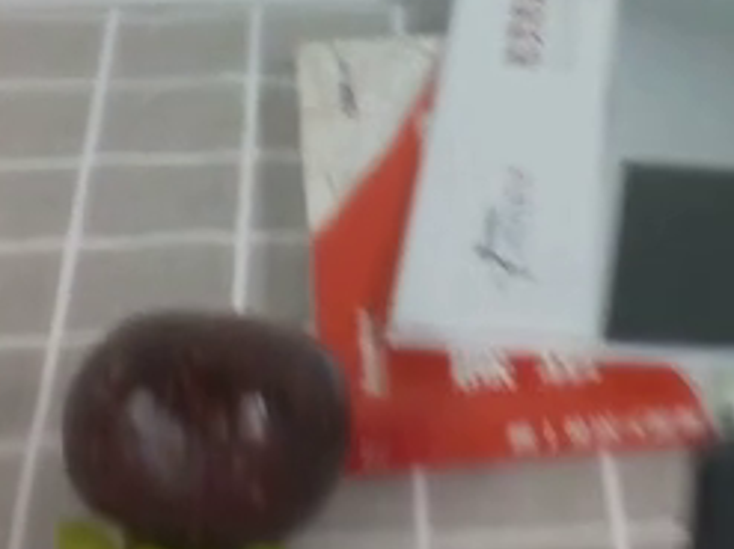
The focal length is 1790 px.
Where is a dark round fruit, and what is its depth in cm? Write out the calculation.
Position in the image: (203, 422)
Opposite edges: (63, 434), (349, 434)
Size in pixels = 349 − 63 = 286 px
Actual size ≈ 6.7 cm
Distance = focal length × actual size / size in pixels = 1790 × 6.7 / 286 = 41.9 cm
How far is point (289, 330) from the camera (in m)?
0.44
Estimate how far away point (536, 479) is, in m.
0.47
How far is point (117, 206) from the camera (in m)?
0.55
